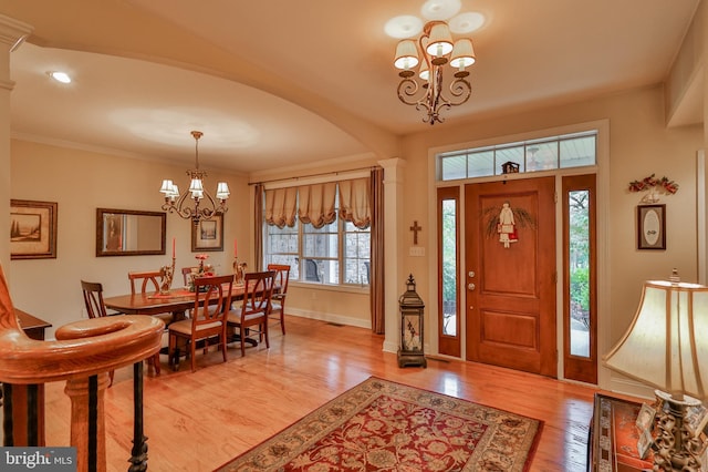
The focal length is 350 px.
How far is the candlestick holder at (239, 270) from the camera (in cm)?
462.1
